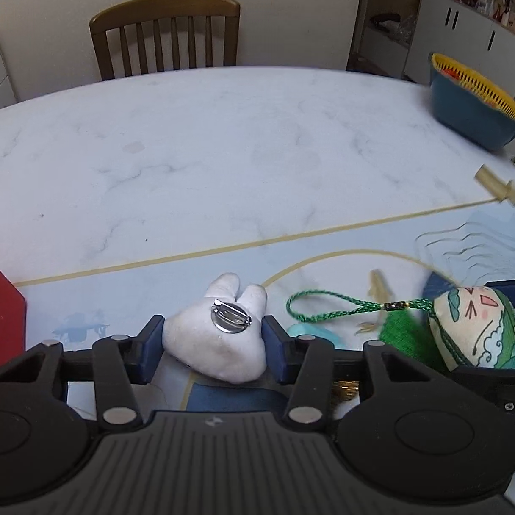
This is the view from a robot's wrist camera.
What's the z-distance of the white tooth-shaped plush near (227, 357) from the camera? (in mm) ~138 mm.
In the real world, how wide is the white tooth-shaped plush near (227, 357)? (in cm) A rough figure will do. ~5 cm.
